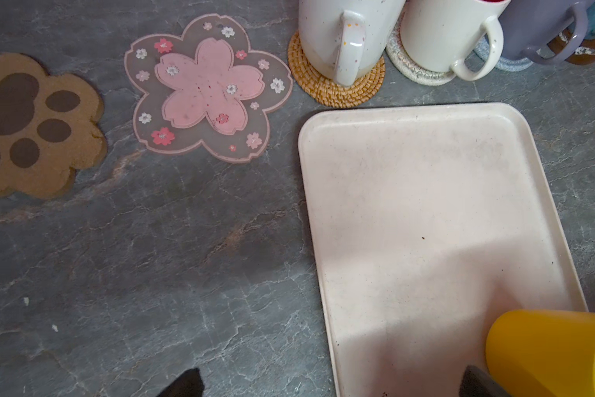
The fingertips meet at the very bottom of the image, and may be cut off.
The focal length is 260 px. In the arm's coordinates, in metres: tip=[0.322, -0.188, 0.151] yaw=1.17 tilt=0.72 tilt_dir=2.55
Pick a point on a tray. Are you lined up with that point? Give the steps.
Tray: pixel (442, 247)
Where the gripper would land, going straight down: (301, 335)
Offset right in the image: about 0.140 m
Offset up in the image: about 0.075 m
Image right, in the arm's axes = (cos(yaw), sin(yaw)) = (cos(1.17), sin(1.17)) = (0.390, 0.921)
Image up, in the arm's axes = (-sin(yaw), cos(yaw)) = (-0.921, 0.390)
Move = offset right * image right + offset up * image up = 0.140 * (0.390, 0.921) + 0.075 * (-0.921, 0.390) = (-0.014, 0.158) m
Goal = tip + move = (0.322, -0.188) + (-0.014, 0.158) = (0.308, -0.030) m
Distance to move = sqrt((-0.014)^2 + 0.158^2) = 0.159 m
Lined up (within 0.02 m)? 0.159 >= 0.02, so no
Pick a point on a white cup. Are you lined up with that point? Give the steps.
White cup: pixel (346, 27)
Where the gripper would land, going straight down: (301, 335)
Offset right in the image: about 0.019 m
Offset up in the image: about 0.204 m
Image right, in the arm's axes = (cos(yaw), sin(yaw)) = (cos(1.17), sin(1.17)) = (0.390, 0.921)
Image up, in the arm's axes = (-sin(yaw), cos(yaw)) = (-0.921, 0.390)
Move = offset right * image right + offset up * image up = 0.019 * (0.390, 0.921) + 0.204 * (-0.921, 0.390) = (-0.180, 0.097) m
Goal = tip + move = (0.322, -0.188) + (-0.180, 0.097) = (0.142, -0.091) m
Distance to move = sqrt((-0.180)^2 + 0.097^2) = 0.204 m
Lined up (within 0.02 m)? 0.204 >= 0.02, so no
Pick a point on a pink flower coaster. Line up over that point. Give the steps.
Pink flower coaster: pixel (213, 84)
Where the gripper would land, going straight down: (301, 335)
Offset right in the image: about -0.092 m
Offset up in the image: about 0.220 m
Image right, in the arm's axes = (cos(yaw), sin(yaw)) = (cos(1.17), sin(1.17)) = (0.390, 0.921)
Image up, in the arm's axes = (-sin(yaw), cos(yaw)) = (-0.921, 0.390)
Move = offset right * image right + offset up * image up = -0.092 * (0.390, 0.921) + 0.220 * (-0.921, 0.390) = (-0.239, 0.001) m
Goal = tip + move = (0.322, -0.188) + (-0.239, 0.001) = (0.083, -0.187) m
Distance to move = sqrt((-0.239)^2 + 0.001^2) = 0.239 m
Already lined up (within 0.02 m)? 0.239 >= 0.02, so no
